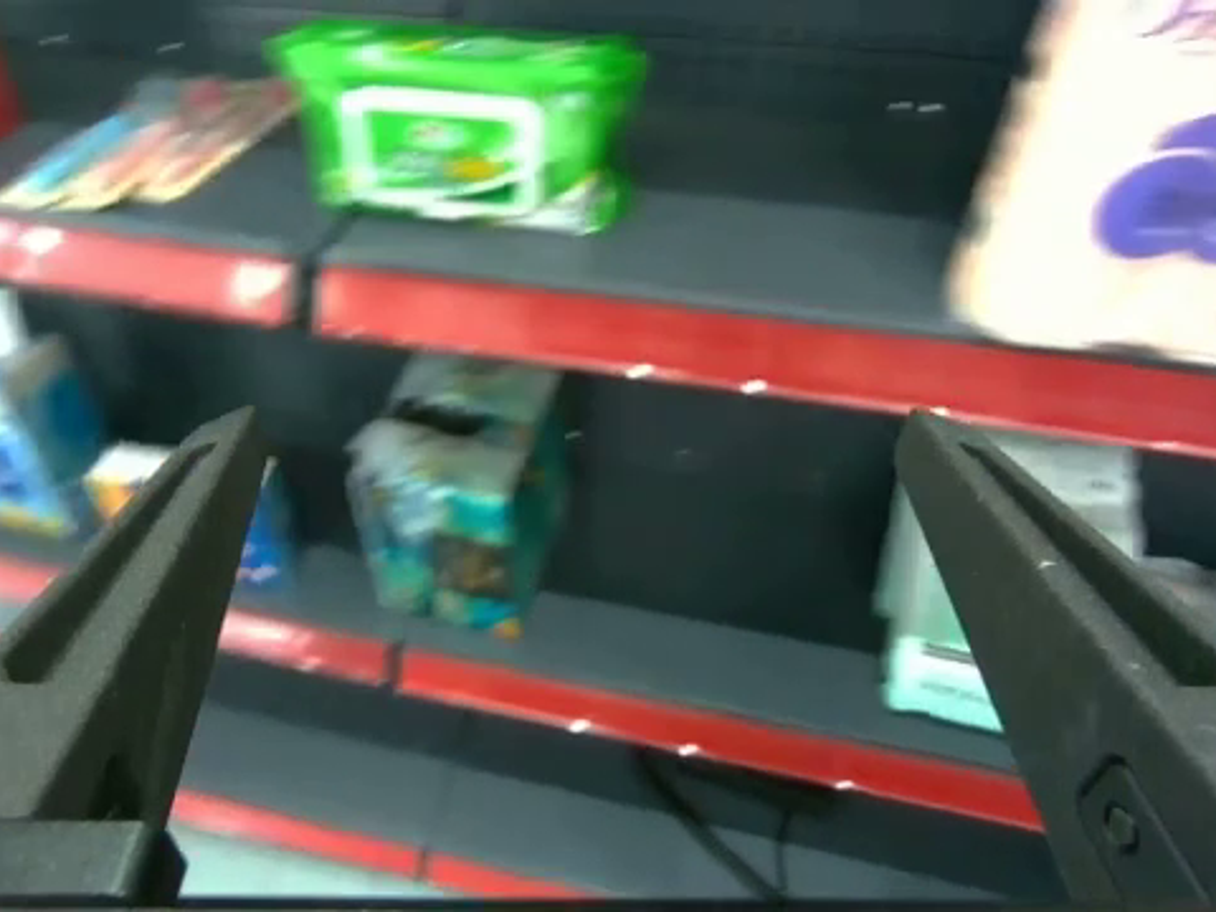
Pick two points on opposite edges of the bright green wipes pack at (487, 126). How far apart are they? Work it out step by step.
True span ≈ 18.3 cm
Opposite edges: (302, 112), (611, 136)
Apparent span = √((611 - 302)² + (136 - 112)²) = 310 px
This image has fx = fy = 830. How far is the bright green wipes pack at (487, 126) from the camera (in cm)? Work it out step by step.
Distance = focal length · true span / apparent span = 830 · 18.3 / 310 = 49.0 cm
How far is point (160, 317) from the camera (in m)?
0.879
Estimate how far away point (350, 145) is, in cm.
49.5
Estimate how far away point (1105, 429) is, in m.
0.428
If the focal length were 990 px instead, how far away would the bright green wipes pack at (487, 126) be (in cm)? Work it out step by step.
Distance = focal length · true span / apparent span = 990 · 18.3 / 310 = 58.4 cm
